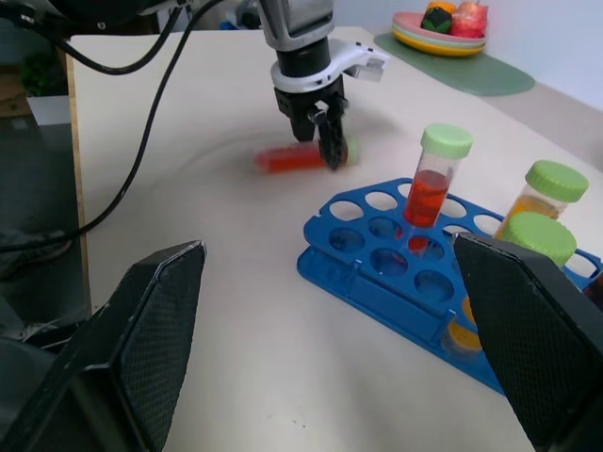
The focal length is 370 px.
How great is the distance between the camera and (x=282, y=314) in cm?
27.3

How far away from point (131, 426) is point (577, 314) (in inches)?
3.01

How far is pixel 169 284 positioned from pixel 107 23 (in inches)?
9.74

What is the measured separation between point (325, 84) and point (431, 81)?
15.66 inches

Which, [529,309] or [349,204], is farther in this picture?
[349,204]

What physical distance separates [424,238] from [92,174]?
31.9 centimetres

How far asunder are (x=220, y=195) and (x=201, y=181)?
1.16 inches

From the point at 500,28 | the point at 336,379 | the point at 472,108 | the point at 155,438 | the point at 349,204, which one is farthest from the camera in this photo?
the point at 500,28

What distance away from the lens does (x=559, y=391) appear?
63 mm

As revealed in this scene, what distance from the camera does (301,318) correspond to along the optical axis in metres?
0.272

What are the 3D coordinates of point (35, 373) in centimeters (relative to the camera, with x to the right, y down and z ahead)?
(-25.7, 14.6, 35.8)

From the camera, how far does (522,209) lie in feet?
0.815

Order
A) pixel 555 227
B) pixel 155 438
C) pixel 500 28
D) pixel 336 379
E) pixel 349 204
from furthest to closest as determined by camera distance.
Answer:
pixel 500 28 > pixel 349 204 > pixel 336 379 > pixel 555 227 > pixel 155 438

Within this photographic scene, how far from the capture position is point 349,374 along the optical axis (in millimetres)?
243

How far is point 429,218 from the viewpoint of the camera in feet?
0.962

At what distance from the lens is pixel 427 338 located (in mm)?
259

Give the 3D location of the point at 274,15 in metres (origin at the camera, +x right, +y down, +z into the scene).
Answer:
(-0.018, -0.165, 0.290)

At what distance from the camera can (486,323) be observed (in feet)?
0.278

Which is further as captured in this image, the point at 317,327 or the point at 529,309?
the point at 317,327

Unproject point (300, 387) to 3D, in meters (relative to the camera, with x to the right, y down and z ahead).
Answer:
(0.002, 0.103, 0.234)

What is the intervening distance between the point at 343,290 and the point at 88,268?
0.653 ft

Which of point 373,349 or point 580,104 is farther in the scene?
point 580,104

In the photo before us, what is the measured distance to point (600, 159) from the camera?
492mm
